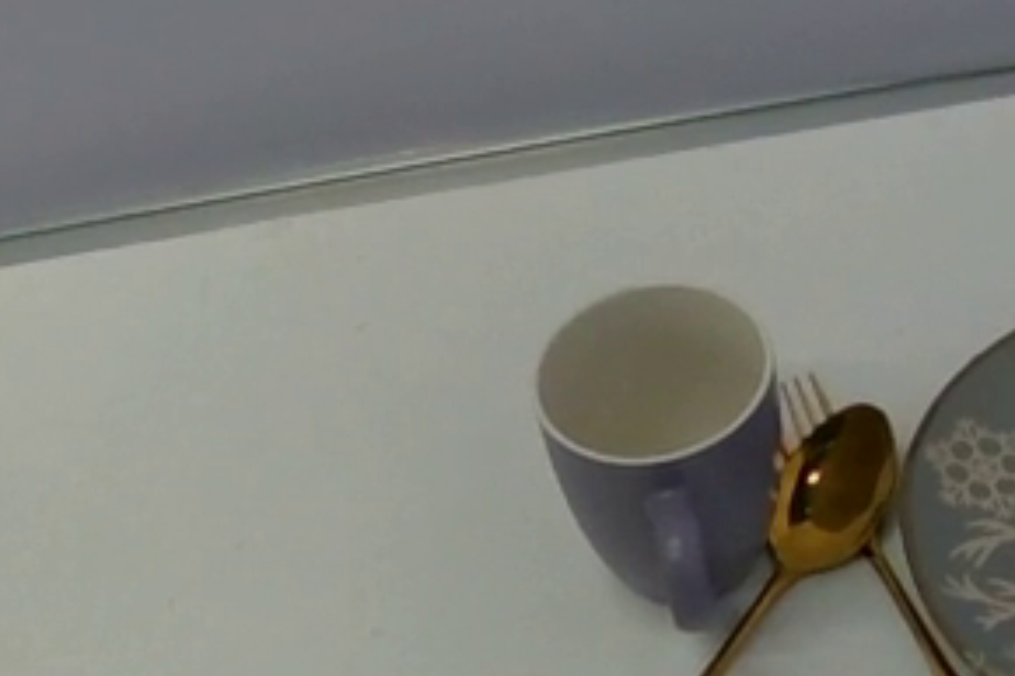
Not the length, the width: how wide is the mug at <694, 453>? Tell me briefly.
Maybe 71 millimeters.
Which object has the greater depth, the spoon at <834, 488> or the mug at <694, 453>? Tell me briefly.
The more distant is the spoon.
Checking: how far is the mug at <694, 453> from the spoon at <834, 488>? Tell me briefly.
Around 98 millimeters, point to point.
